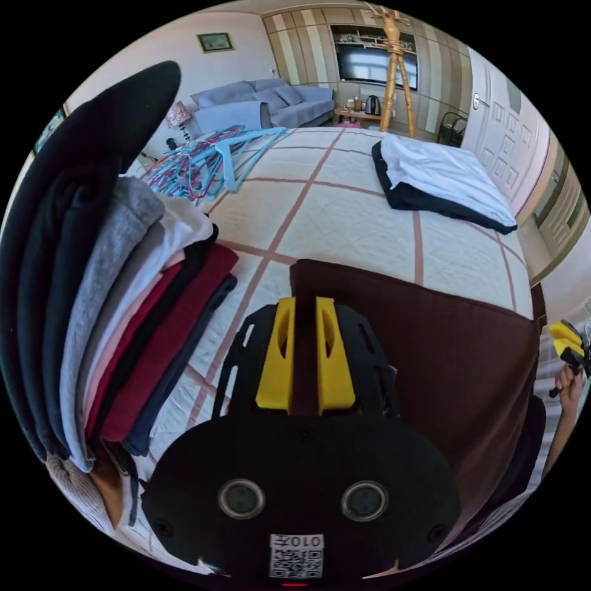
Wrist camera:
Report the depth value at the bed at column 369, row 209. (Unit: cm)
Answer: 23.5cm.
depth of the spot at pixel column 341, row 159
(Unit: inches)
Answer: 12.2in.
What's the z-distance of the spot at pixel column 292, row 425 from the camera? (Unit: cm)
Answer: 4.9cm.
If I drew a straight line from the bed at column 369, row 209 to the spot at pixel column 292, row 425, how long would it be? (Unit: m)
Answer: 0.286m.
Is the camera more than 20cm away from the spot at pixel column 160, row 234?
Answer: No.
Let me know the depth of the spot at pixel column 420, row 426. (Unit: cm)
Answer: 11.5cm.
